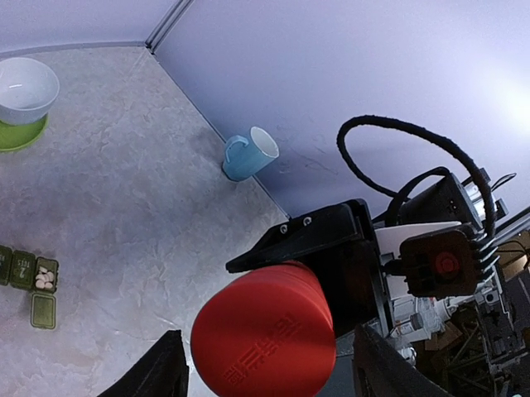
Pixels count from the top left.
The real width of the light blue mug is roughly thirteen centimetres.
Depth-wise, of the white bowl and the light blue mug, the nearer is the white bowl.
